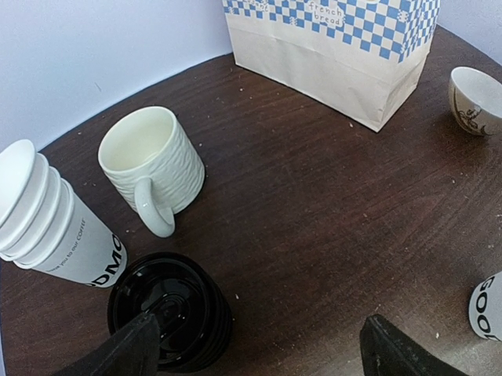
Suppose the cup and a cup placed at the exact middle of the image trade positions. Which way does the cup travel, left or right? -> Right.
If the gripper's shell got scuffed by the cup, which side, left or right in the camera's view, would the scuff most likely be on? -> Left.
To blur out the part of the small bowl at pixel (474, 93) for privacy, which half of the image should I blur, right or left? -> Right.
